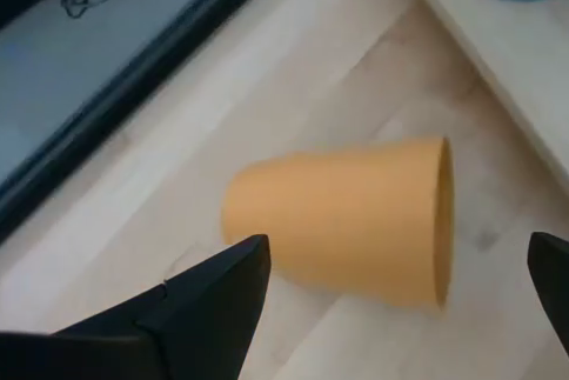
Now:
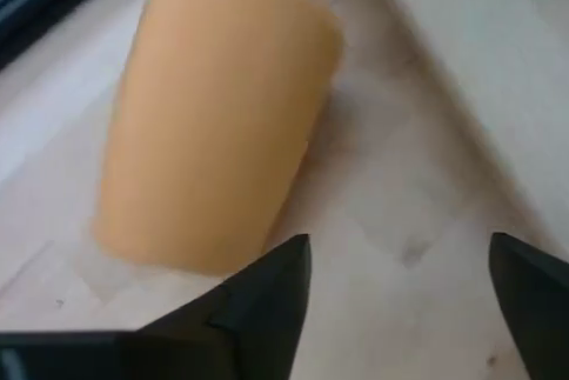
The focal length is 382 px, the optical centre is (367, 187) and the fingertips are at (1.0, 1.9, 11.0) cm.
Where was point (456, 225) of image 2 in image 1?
[519, 219]
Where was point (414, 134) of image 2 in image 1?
[477, 147]
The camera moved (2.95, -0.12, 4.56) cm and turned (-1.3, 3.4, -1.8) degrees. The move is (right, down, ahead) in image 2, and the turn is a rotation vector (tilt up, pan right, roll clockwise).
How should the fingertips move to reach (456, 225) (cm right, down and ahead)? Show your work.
In image 1: (519, 219)
Lens distortion: small
Without the rotation = (519, 219) rotated by (1.3, -3.4, 1.8) degrees = (492, 214)
Disparity in x = 492 - 456 = 36 px
Pixels from centre = 492 - 367 = 125 px
Depth = (focal length × move right - pixels from centre × move ahead) / disparity = (382 × 2.95 - 125 × 4.56) / 36 = (1126.9 - 570) / 36 = 556.9 / 36 = 15.5 cm
Right of the camera = (x - centre x) × depth / focal length = (456 - 367) × 15.5 / 382 = 3.6 cm
Down from the camera = (y - centre y) × depth / focal length = (225 - 187) × 15.5 / 382 = 1.5 cm
From the fingertips = (right, down, depth) - fingertips = (3.6, 1.5, 15.5) - (1.0, 1.9, 11.0) = (2.6, -0.4, 4.5) cm
Between the fingers? no
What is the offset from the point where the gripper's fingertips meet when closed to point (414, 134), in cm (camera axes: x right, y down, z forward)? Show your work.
In image 1: (477, 147)
Lens distortion: small
Without the rotation = (477, 147) rotated by (1.3, -3.4, 1.8) degrees = (454, 142)
Disparity in x = 454 - 414 = 40 px
Pixels from centre = 454 - 367 = 87 px
Depth = (focal length × move right - pixels from centre × move ahead) / disparity = (382 × 2.95 - 87 × 4.56) / 40 = (1126.9 - 396.72) / 40 = 730.18 / 40 = 18.3 cm
Right of the camera = (x - centre x) × depth / focal length = (414 - 367) × 18.3 / 382 = 2.3 cm
Down from the camera = (y - centre y) × depth / focal length = (134 - 187) × 18.3 / 382 = -2.5 cm
From the fingertips = (right, down, depth) - fingertips = (2.3, -2.5, 18.3) - (1.0, 1.9, 11.0) = (1.3, -4.4, 7.3) cm
Between the fingers? no
